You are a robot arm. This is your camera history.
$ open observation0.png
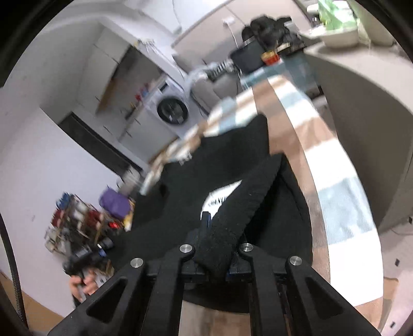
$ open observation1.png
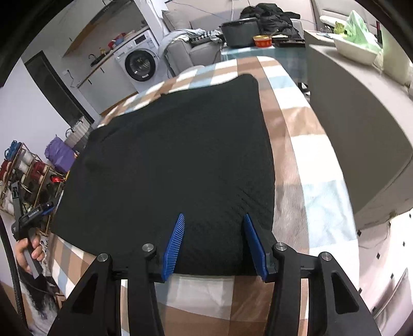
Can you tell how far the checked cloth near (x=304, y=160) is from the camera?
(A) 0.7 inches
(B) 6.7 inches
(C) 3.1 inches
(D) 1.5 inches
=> B
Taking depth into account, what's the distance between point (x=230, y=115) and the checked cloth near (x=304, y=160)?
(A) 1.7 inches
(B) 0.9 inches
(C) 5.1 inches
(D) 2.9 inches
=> C
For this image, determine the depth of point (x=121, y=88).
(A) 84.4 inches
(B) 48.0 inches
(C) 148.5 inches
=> A
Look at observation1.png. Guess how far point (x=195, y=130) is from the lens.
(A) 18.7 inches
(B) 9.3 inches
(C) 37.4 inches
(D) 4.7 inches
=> B
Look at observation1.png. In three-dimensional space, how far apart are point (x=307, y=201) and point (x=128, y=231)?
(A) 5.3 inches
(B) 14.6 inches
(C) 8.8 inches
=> C
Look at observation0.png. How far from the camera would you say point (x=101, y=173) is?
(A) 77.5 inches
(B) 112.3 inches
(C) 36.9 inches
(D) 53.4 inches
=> A
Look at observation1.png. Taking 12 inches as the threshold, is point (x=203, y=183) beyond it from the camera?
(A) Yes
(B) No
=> B
